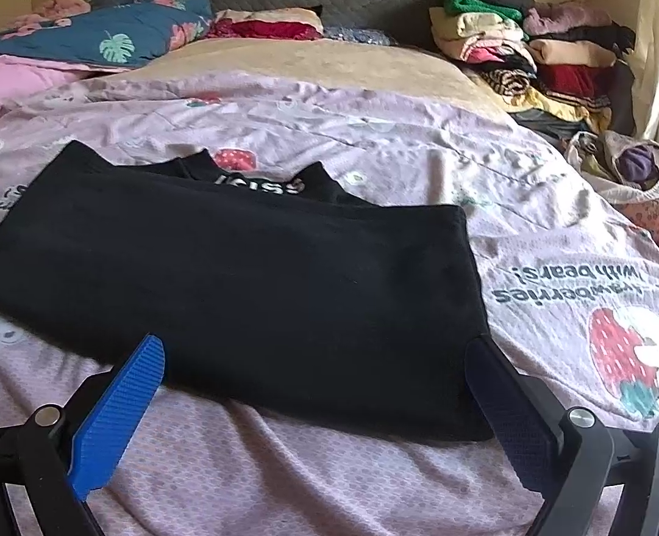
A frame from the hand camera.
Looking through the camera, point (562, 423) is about 6.7 cm away.
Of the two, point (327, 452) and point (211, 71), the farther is point (211, 71).
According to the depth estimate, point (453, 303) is 24.2 cm from the camera.
